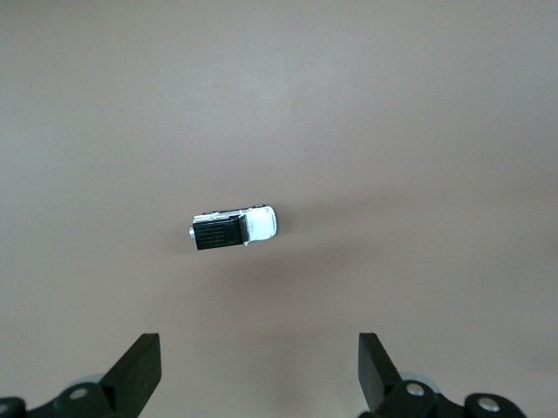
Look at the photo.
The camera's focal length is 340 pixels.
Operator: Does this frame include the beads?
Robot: Nope.
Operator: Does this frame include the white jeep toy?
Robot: Yep.
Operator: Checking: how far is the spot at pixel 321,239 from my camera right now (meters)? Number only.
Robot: 0.553
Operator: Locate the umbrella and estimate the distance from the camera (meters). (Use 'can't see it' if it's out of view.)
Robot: can't see it
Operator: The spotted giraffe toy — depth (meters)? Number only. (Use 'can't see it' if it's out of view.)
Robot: can't see it
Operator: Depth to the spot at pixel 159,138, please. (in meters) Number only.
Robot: 0.519
